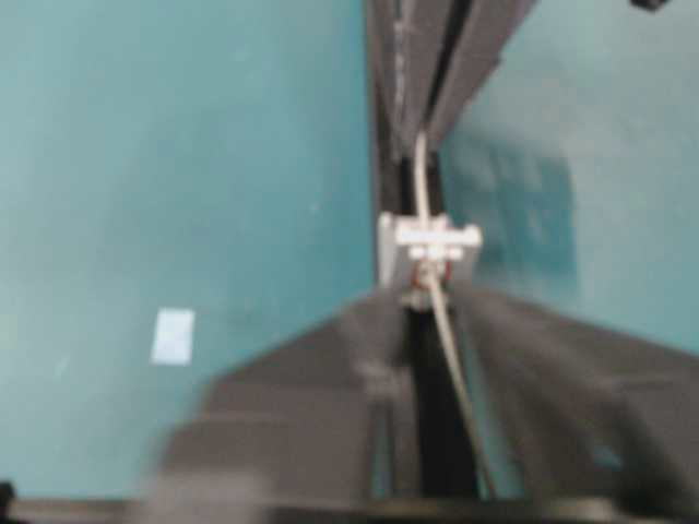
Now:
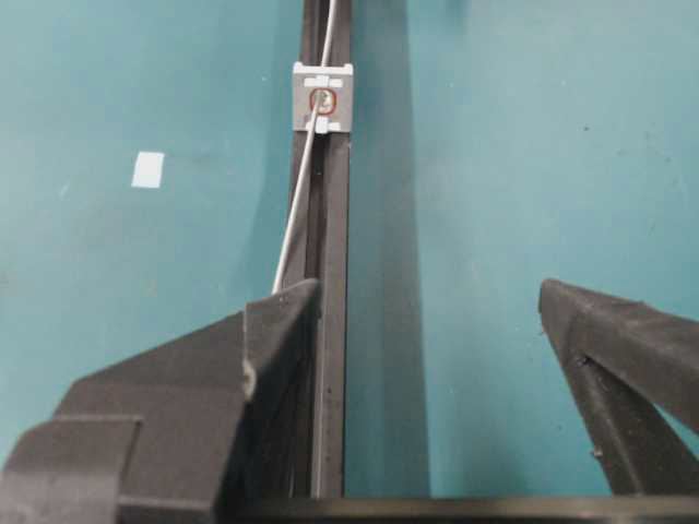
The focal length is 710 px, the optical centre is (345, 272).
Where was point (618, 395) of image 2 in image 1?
on the gripper
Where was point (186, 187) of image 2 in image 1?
[225, 360]
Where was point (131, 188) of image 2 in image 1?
[154, 363]
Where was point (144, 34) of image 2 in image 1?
[161, 149]
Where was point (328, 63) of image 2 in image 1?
[417, 207]
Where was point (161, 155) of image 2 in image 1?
[190, 315]
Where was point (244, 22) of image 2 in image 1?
[283, 133]
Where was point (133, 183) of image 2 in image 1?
[156, 357]
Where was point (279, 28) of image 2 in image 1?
[326, 141]
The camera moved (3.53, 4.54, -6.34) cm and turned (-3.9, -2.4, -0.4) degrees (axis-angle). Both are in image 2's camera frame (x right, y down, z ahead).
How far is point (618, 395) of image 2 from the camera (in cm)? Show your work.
Same point in image 1: it moves with the camera, so can't triangulate
Estimated depth ≈ 12.6 cm
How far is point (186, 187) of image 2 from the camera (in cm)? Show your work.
Same point in image 1: (225, 360)
Lens distortion: small
With the camera's turn undone = (225, 360) rotated by (3.9, 2.4, 0.4) degrees = (256, 310)
Parallax in y = 310 - 187 = 123 px
Pixels from centre = 310 - 272 = 38 px
Depth = (focal length × move down - pixels from centre × move ahead) / parallax = (710 × 4.54 - 38 × (-6.34)) / 123 = (3223.4 - (-240.92)) / 123 = 3464.32 / 123 = 28.2 cm
